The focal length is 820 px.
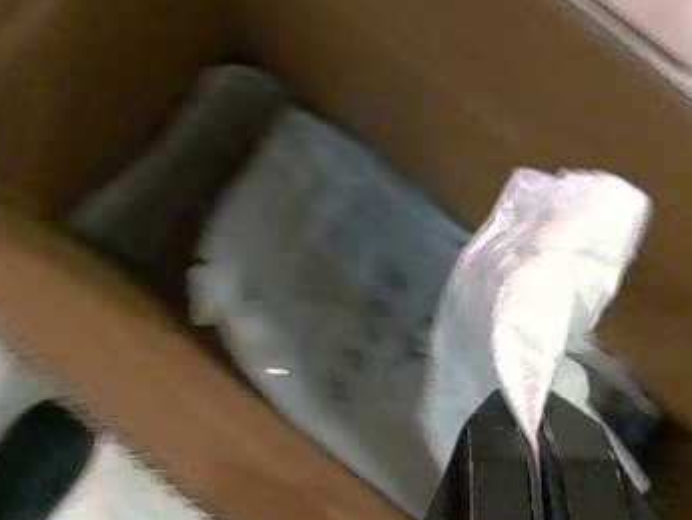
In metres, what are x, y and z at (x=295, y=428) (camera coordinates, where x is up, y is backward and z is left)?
(-0.088, -0.430, 0.025)

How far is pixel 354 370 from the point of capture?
471 millimetres

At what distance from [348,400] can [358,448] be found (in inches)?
1.08

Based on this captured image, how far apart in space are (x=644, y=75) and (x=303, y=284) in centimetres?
25.8

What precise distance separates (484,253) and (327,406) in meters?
0.35

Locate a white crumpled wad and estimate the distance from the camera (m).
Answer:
(532, 292), 0.102 m

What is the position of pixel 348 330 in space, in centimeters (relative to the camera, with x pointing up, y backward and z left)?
(-4.1, -47.9, -0.2)

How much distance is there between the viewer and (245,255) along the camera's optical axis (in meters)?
0.45

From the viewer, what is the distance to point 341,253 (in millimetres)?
498

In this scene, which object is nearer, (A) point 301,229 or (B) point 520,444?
(B) point 520,444

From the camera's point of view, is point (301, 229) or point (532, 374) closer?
point (532, 374)

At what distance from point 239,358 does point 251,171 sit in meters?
0.11

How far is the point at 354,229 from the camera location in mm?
510

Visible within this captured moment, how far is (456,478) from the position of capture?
0.266ft

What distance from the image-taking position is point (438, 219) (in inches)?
20.94

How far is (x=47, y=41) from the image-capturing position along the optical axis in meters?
0.37

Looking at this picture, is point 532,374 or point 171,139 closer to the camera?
point 532,374

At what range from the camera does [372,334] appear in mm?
489
